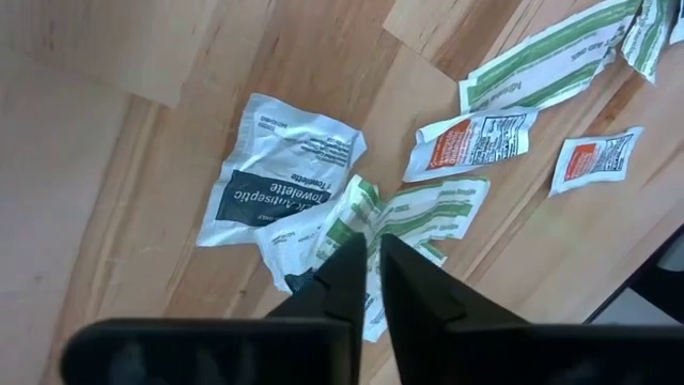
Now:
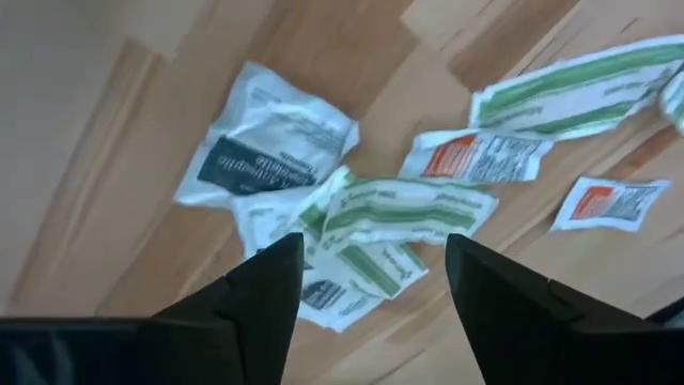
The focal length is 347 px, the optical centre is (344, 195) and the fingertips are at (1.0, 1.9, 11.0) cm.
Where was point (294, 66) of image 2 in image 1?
[293, 90]
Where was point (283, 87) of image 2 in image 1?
[287, 111]
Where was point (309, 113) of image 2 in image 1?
[314, 132]
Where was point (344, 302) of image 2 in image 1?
[373, 310]
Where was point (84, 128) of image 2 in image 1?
[99, 190]
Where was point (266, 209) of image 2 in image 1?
[288, 234]
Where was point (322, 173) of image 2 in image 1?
[335, 187]
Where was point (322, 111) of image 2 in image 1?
[326, 127]
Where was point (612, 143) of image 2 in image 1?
[588, 102]
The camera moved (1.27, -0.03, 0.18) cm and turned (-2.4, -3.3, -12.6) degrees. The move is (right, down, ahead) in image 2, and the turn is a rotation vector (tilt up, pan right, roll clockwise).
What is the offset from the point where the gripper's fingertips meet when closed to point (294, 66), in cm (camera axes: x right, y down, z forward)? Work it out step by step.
In image 1: (293, 90)
Lens distortion: small
Without the rotation = (293, 90) rotated by (2.4, 3.3, 12.6) degrees = (338, 68)
Shift in x = 338 - 294 = 44 px
Pixels from centre = 338 - 344 = -6 px
Depth = (focal length × move right - pixels from centre × move ahead) / shift = (347 × 1.27 - (-6) × 0.18) / 44 = (440.69 - (-1.08)) / 44 = 441.77 / 44 = 10.0 cm
Right of the camera = (x - centre x) × depth / focal length = (294 - 344) × 10.0 / 347 = -1.4 cm
Down from the camera = (y - centre y) × depth / focal length = (66 - 195) × 10.0 / 347 = -3.7 cm
From the fingertips = (right, down, depth) - fingertips = (-1.4, -3.7, 10.0) - (1.0, 1.9, 11.0) = (-2.4, -5.6, -1.0) cm
Between the fingers? no
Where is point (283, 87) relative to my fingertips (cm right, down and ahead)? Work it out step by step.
In image 1: (287, 111)
Lens distortion: small
Without the rotation = (287, 111) rotated by (2.4, 3.3, 12.6) degrees = (328, 88)
Shift in x = 328 - 283 = 45 px
Pixels from centre = 328 - 344 = -16 px
Depth = (focal length × move right - pixels from centre × move ahead) / shift = (347 × 1.27 - (-16) × 0.18) / 45 = (440.69 - (-2.88)) / 45 = 443.57 / 45 = 9.9 cm
Right of the camera = (x - centre x) × depth / focal length = (283 - 344) × 9.9 / 347 = -1.7 cm
Down from the camera = (y - centre y) × depth / focal length = (87 - 195) × 9.9 / 347 = -3.1 cm
From the fingertips = (right, down, depth) - fingertips = (-1.7, -3.1, 9.9) - (1.0, 1.9, 11.0) = (-2.7, -5.0, -1.1) cm
Between the fingers? no
